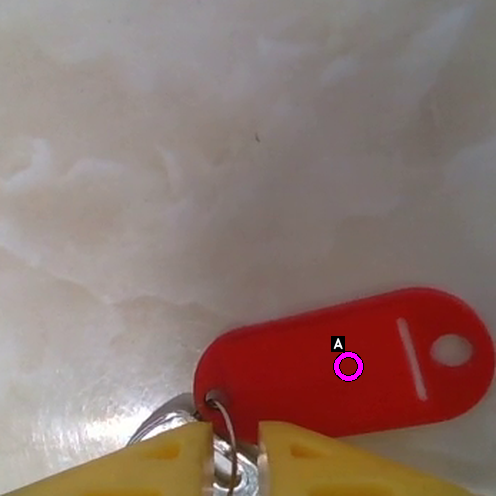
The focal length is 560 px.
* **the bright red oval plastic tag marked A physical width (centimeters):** 2.1
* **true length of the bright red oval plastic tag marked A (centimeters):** 4.9
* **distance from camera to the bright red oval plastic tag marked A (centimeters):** 8.9
